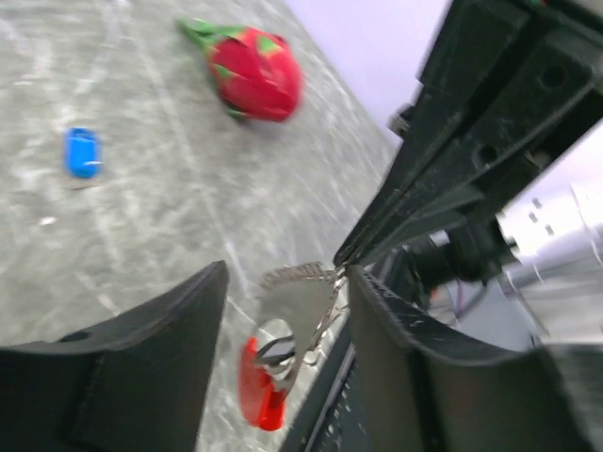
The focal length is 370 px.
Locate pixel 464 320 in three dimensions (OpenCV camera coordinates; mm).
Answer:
(281, 158, 626)

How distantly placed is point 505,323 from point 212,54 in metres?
0.72

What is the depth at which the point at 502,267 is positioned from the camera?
46.4 centimetres

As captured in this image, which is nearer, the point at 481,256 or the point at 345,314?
the point at 345,314

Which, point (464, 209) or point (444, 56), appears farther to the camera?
point (464, 209)

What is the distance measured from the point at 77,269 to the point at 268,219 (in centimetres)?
20.0

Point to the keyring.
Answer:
(262, 391)

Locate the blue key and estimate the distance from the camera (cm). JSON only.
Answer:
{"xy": [83, 153], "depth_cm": 29.4}

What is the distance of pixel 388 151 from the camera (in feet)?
2.33

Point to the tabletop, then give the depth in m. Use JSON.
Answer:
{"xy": [141, 226], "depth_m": 0.308}

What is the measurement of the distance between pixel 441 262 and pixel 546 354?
528 mm

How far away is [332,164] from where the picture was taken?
0.55 metres

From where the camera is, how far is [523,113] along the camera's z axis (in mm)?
131

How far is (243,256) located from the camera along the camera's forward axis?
368mm

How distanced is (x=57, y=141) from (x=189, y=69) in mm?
194

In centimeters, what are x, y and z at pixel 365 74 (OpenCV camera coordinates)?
(12.9, -30.7, 73.3)

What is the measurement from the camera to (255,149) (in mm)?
449

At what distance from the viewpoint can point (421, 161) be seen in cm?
15.4

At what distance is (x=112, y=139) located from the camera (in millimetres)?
324

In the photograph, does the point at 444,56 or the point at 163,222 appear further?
the point at 163,222
